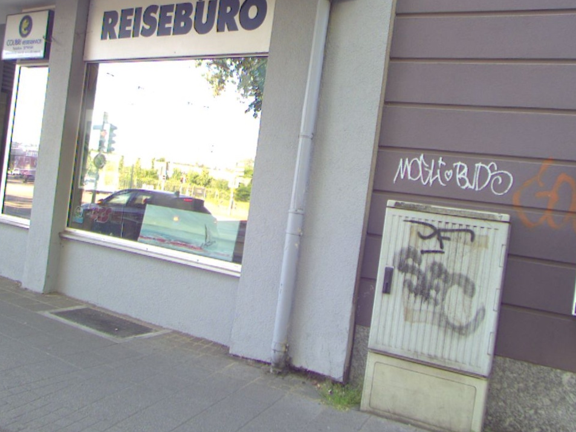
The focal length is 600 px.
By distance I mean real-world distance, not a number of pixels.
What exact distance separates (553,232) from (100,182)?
171 inches

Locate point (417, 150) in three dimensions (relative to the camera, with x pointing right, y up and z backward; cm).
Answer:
(92, 44, -432)

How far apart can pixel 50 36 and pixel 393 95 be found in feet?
13.8

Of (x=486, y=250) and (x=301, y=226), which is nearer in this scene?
(x=486, y=250)

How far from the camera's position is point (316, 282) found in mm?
4536

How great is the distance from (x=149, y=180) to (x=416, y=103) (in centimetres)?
594

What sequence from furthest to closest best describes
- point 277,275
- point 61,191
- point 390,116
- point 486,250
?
point 61,191 > point 277,275 > point 390,116 > point 486,250

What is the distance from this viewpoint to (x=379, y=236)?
439 centimetres

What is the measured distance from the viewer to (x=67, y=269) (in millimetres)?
6300

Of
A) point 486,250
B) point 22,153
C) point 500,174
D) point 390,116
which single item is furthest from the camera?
point 22,153

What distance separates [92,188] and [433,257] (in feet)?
12.7

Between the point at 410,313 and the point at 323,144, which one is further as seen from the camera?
the point at 323,144

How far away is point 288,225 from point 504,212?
1.57 m

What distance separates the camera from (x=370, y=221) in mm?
4415

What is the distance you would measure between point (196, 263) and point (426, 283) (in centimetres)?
222

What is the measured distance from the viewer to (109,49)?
6106mm

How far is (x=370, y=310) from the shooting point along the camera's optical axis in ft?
14.4

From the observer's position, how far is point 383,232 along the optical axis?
173 inches

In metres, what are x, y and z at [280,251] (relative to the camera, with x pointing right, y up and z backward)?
(-0.06, -0.27, -4.75)

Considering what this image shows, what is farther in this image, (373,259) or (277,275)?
(277,275)

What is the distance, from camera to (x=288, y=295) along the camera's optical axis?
453 centimetres

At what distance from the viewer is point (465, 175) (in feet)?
13.7

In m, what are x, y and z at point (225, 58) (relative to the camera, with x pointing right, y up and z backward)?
(-0.57, 1.39, -5.40)
